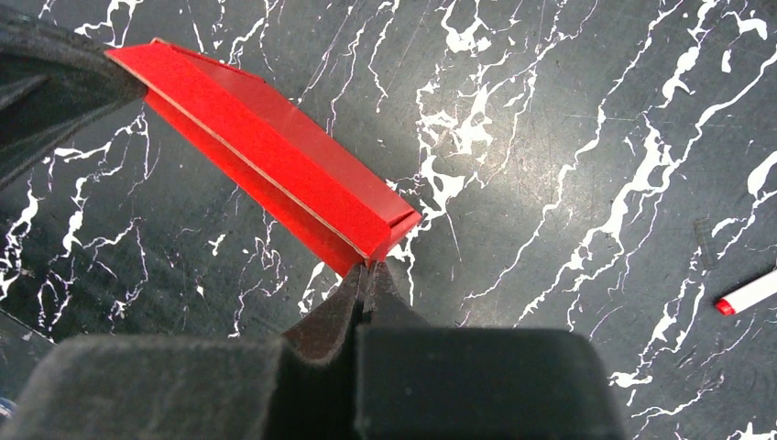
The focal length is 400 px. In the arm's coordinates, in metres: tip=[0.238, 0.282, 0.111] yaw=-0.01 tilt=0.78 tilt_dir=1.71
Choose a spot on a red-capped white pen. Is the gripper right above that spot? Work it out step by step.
Red-capped white pen: pixel (749, 295)
Where the gripper would land: (397, 236)
Error right in the picture ≈ 0.198 m
Error up in the picture ≈ -0.031 m
Picture right, in the arm's axes = (cos(yaw), sin(yaw)) = (cos(-0.01), sin(-0.01)) = (1.000, -0.010)
Picture up, in the arm's axes = (-sin(yaw), cos(yaw)) = (0.010, 1.000)
Move = error right × picture right + error up × picture up = 0.198 × (1.000, -0.010) + (-0.031) × (0.010, 1.000) = (0.198, -0.033) m
Target = tip + move = (0.238, 0.282) + (0.198, -0.033) = (0.436, 0.249) m
Length of the move = √(0.198² + (-0.033)²) = 0.201 m
Lined up (within 0.02 m)? 0.201 ≥ 0.02, so no
